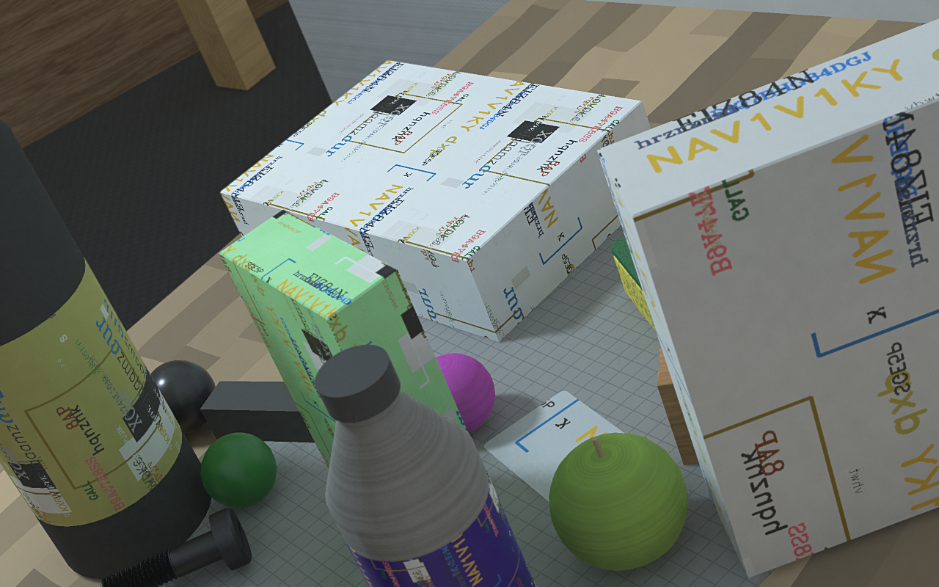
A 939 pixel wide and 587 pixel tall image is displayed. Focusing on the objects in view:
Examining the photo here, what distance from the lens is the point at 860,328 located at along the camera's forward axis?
629 millimetres

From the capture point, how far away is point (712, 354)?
623mm

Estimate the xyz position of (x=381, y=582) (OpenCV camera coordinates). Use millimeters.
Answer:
(-35, 114, 628)

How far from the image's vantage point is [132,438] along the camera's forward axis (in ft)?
2.624

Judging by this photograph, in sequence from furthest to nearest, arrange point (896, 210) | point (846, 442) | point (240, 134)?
point (240, 134) > point (846, 442) > point (896, 210)

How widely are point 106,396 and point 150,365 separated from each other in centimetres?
20.9

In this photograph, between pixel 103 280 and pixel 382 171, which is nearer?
pixel 382 171

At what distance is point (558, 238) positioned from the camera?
0.904 meters

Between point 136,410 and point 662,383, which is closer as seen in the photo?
point 662,383

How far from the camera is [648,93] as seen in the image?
41.79 inches

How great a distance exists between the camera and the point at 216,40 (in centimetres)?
310.5

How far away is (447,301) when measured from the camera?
2.947 feet

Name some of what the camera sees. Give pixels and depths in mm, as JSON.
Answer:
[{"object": "ball", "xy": [238, 470], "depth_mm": 818}, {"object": "box", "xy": [452, 186], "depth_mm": 922}]

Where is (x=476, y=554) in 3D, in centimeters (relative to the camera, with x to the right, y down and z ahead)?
(0.3, 10.3, 62.3)

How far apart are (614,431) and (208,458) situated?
21.1 cm

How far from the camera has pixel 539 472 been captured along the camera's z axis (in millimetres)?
789

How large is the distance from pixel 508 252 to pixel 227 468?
0.637 ft

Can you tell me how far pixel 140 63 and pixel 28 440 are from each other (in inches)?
105.14
